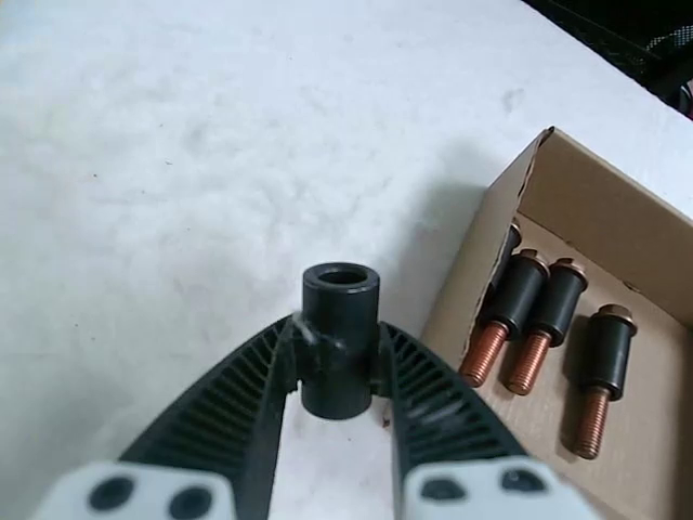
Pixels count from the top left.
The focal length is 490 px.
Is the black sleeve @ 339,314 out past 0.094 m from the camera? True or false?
true

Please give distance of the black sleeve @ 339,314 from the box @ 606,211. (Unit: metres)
roughly 0.167 m

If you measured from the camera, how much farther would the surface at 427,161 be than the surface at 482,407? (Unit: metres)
roughly 0.154 m

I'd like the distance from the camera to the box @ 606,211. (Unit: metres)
roughly 0.230 m

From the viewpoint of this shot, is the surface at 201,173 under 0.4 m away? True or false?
true

